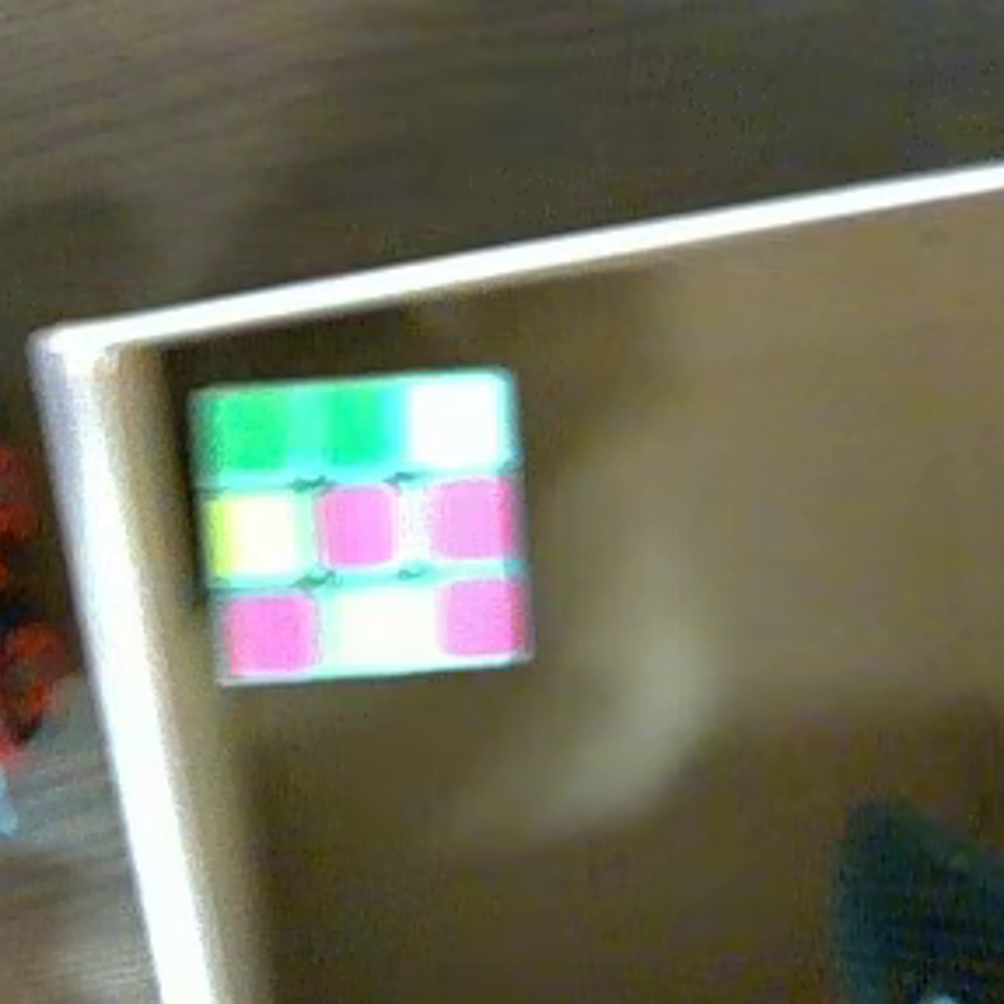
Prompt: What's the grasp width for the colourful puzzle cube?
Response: 5.9 cm

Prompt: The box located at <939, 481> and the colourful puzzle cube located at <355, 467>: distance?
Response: 14.9 cm

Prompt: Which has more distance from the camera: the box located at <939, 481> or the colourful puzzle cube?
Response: The box

